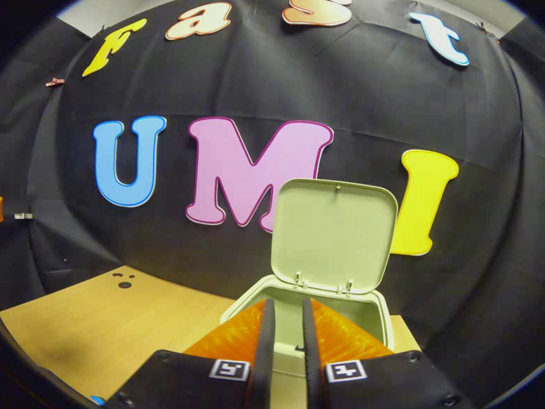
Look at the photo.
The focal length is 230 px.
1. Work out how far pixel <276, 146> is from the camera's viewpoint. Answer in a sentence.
Looking through the camera, pixel <276, 146> is about 49.9 centimetres away.
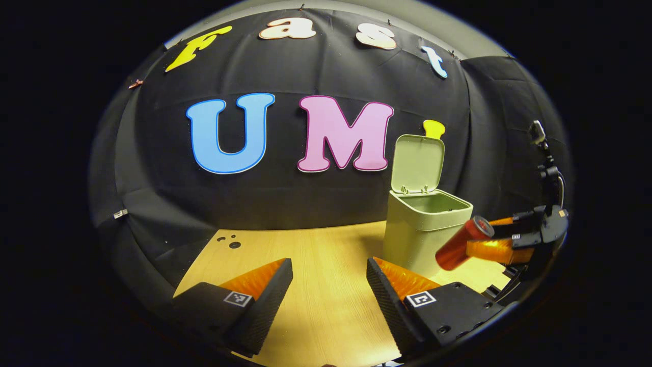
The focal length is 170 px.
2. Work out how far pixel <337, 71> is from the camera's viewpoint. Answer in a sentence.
Looking through the camera, pixel <337, 71> is about 42.4 centimetres away.
